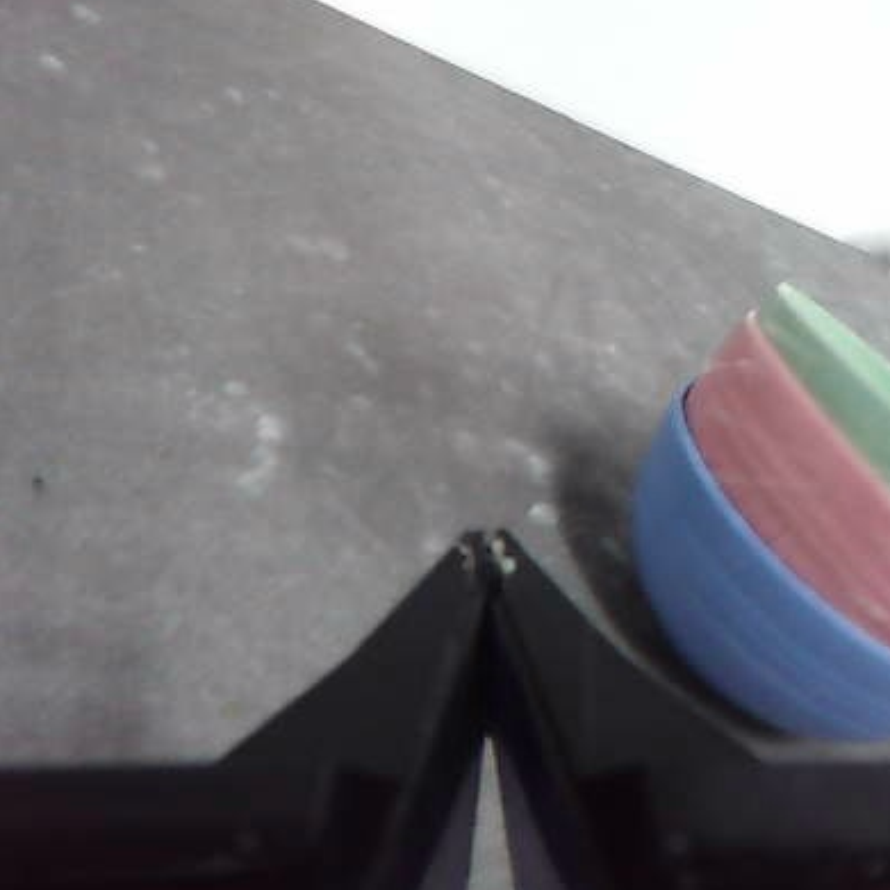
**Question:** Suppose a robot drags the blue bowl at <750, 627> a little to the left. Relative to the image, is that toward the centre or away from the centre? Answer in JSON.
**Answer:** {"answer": "toward the centre"}

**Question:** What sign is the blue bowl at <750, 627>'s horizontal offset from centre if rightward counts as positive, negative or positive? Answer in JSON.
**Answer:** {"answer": "positive"}

